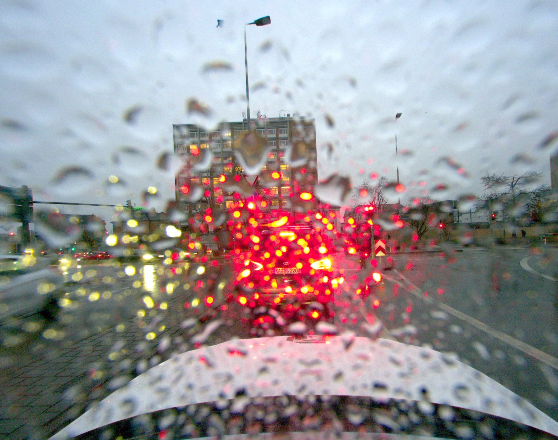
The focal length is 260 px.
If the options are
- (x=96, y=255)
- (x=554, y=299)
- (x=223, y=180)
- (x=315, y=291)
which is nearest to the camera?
(x=315, y=291)

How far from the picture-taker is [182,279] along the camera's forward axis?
1117 inches

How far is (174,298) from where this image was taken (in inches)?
256

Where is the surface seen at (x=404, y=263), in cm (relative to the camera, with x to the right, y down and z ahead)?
(584, 201, 1147)

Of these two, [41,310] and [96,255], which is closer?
[41,310]

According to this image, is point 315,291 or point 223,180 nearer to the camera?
point 315,291

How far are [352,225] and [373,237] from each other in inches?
43.9

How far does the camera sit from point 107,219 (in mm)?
55157

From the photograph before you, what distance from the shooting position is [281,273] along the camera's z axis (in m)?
4.77

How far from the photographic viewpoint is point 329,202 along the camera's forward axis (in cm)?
1570

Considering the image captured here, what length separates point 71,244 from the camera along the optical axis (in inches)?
2780

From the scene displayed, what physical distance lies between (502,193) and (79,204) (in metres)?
57.1

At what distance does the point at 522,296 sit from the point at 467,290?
1170mm

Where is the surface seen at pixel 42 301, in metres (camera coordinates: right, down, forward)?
(-4.80, 1.68, 5.76)

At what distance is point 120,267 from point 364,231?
5667cm

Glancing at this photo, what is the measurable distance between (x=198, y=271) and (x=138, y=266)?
3460 centimetres

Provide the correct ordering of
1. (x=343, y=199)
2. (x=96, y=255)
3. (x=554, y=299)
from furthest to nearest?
(x=96, y=255)
(x=343, y=199)
(x=554, y=299)

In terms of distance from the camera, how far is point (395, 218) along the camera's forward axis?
14.6m

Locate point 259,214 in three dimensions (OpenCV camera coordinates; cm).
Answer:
(-90, -26, 1314)

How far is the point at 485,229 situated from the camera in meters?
50.1

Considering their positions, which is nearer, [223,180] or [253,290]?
[253,290]

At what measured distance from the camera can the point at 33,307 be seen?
5538mm

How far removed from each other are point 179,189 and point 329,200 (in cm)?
7447
